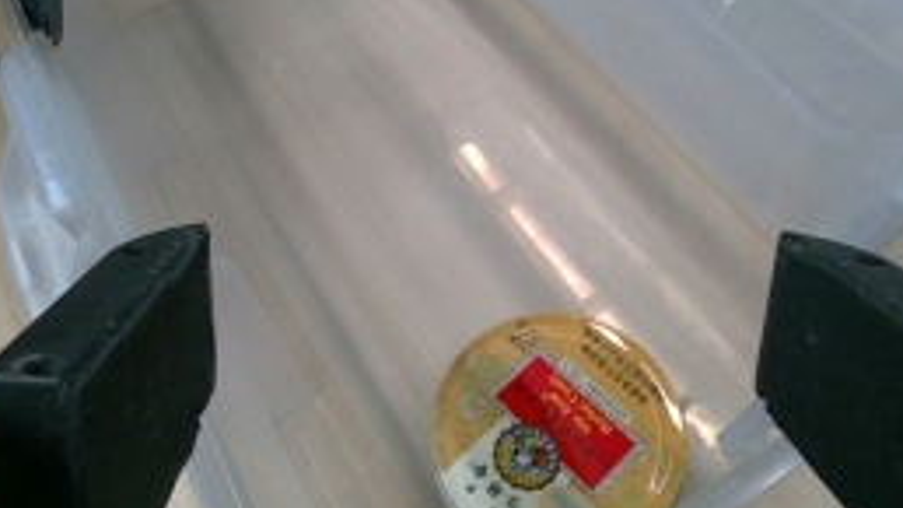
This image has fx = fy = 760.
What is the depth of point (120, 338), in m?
0.069
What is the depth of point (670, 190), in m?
0.278
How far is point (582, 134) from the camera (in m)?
0.296
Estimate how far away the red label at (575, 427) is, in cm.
20.0
